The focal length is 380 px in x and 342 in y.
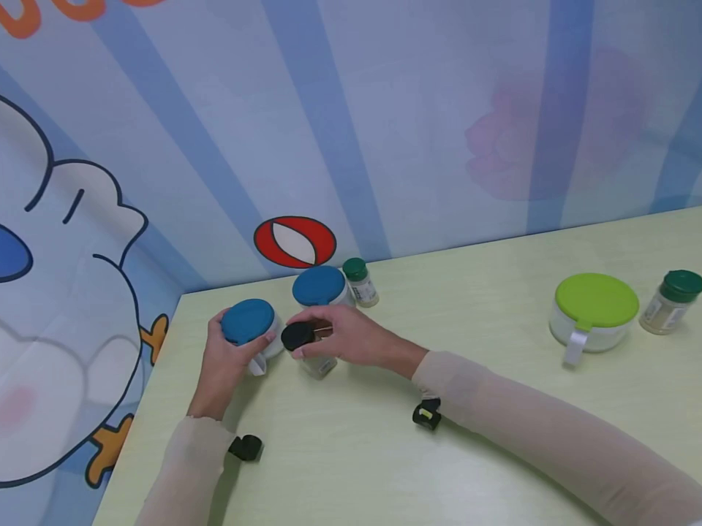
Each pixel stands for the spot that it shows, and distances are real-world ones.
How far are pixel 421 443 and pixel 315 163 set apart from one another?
424 millimetres

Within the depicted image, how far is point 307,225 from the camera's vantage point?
2.068 ft

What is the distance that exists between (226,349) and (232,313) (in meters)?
0.077

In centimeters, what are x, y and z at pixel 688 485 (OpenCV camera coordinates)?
(25.0, 18.3, 28.3)

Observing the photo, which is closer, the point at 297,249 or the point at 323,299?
the point at 323,299

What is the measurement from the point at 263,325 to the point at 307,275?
10.7 centimetres

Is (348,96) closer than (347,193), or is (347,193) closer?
(348,96)

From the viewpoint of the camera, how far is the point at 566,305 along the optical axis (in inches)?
17.90

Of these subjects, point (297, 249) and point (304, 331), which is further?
point (297, 249)

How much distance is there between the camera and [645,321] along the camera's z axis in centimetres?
48.3

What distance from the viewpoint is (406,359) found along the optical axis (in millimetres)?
419

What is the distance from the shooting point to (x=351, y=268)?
56.9 centimetres

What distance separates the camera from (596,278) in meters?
0.467

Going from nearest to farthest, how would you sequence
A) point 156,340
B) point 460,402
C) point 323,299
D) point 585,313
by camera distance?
1. point 460,402
2. point 585,313
3. point 323,299
4. point 156,340

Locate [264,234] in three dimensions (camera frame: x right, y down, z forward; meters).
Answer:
(-0.148, -0.054, 0.644)

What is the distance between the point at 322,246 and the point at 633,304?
449 millimetres

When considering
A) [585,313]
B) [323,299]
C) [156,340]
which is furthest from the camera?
[156,340]

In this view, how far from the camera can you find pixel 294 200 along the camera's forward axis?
1.908ft

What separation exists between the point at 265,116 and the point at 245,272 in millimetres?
354

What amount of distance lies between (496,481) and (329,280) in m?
0.349

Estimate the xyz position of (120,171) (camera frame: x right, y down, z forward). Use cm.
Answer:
(-33.5, -14.6, 54.6)

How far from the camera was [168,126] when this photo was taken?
48.5 cm

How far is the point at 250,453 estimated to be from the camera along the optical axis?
48.2cm
